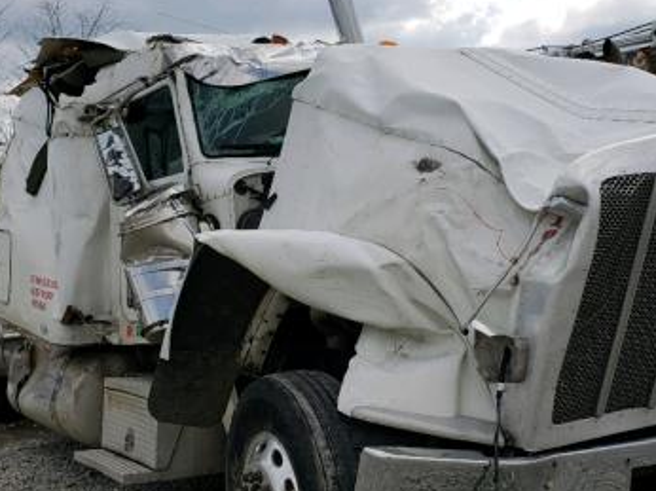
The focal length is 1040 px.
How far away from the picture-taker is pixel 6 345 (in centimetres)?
802

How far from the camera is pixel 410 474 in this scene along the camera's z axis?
10.3 ft

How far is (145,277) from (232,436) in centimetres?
139

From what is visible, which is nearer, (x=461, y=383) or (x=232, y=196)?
(x=461, y=383)

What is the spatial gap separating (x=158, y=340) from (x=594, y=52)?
420cm

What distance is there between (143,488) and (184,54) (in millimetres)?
2603

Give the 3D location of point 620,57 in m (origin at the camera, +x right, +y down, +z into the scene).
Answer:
(2.17, -1.39, 7.57)

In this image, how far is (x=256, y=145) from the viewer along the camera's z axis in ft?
17.1

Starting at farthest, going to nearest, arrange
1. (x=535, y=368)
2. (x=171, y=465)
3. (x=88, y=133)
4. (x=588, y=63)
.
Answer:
(x=88, y=133) → (x=171, y=465) → (x=588, y=63) → (x=535, y=368)

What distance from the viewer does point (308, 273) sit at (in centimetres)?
353

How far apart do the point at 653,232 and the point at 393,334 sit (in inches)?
35.7

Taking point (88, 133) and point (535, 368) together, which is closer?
point (535, 368)

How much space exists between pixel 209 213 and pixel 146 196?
0.66 m

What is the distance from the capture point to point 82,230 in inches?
234

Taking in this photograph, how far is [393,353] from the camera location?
342 centimetres

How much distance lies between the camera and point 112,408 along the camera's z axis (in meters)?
5.49

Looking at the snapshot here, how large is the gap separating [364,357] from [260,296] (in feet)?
2.78

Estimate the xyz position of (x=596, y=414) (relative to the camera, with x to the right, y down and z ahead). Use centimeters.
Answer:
(88, 55, 335)

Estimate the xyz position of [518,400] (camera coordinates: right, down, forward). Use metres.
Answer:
(0.59, 0.48, 3.17)

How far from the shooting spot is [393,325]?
11.0 ft

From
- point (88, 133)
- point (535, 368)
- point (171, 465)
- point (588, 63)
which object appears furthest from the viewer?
point (88, 133)

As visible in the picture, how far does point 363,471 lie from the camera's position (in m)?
3.16

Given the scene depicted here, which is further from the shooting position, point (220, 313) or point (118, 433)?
point (118, 433)
